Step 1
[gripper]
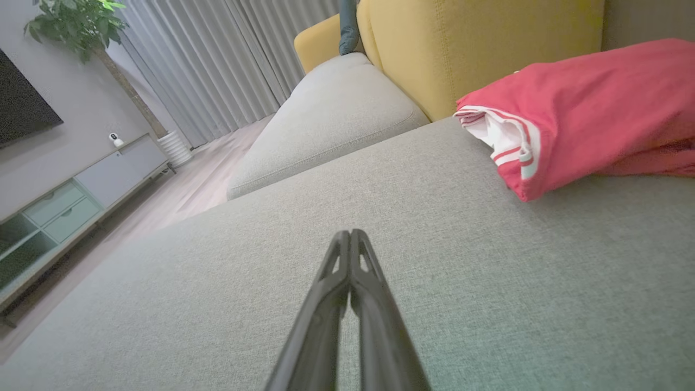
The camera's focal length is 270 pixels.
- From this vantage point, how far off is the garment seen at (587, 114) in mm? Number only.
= 188
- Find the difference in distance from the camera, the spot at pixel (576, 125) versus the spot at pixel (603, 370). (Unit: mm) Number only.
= 66
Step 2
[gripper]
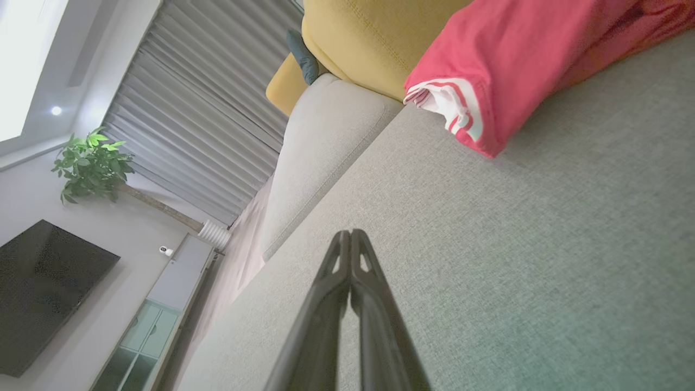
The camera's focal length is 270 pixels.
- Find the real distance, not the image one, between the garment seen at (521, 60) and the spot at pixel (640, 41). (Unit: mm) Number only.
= 67
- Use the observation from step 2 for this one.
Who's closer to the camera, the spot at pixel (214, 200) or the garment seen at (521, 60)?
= garment seen at (521, 60)
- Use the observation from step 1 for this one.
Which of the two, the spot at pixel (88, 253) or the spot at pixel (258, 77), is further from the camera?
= spot at pixel (258, 77)
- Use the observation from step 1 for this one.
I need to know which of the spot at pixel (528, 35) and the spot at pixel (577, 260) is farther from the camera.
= spot at pixel (528, 35)
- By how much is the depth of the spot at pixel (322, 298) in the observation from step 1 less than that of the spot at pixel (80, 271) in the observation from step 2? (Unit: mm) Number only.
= 2139
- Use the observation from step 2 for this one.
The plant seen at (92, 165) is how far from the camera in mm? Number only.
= 2743
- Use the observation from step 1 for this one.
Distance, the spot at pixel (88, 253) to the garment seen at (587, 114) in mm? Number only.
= 2780
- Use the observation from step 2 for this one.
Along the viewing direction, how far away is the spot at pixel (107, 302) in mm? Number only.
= 2234
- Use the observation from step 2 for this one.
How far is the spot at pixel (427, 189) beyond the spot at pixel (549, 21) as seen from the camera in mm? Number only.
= 73
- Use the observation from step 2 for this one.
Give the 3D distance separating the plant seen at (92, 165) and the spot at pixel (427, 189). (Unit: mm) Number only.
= 3779
